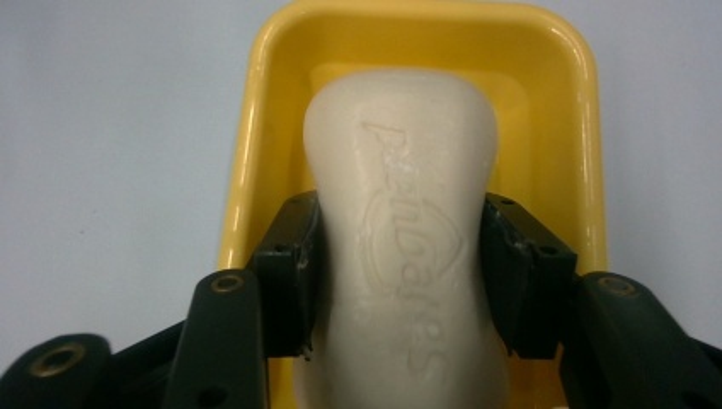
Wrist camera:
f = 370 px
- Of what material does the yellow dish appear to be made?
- The yellow dish appears to be made of glossy plastic.
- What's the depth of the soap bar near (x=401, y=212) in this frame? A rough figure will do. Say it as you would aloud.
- seventy-one millimetres
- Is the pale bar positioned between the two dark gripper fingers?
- Yes, the pale bar is positioned between the two dark gripper fingers.
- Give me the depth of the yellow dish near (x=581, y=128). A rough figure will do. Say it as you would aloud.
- ninety-three millimetres
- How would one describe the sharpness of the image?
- Soft and slightly blurry
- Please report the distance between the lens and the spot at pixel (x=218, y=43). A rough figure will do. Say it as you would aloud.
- one hundred forty-two millimetres
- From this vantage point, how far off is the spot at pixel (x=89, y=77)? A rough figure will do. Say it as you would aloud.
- one hundred forty millimetres
